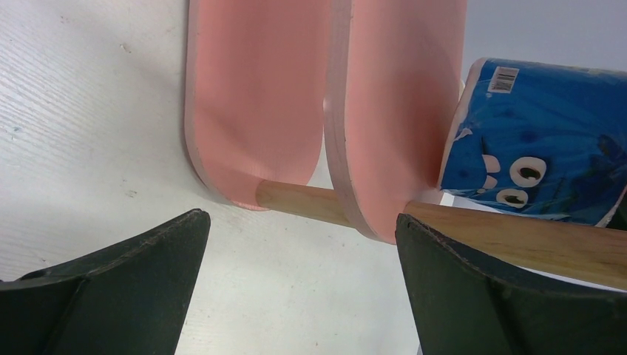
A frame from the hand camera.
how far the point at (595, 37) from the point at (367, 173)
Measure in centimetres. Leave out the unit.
65.3
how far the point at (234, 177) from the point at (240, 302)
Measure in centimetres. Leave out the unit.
15.6
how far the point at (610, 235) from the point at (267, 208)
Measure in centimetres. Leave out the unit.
25.9
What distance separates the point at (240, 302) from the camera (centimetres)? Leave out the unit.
37.2
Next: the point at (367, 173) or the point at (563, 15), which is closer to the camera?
point at (367, 173)
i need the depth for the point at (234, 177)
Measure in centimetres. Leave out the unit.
31.6
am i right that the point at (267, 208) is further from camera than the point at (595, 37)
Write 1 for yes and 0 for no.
0
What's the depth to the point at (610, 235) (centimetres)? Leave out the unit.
16.2
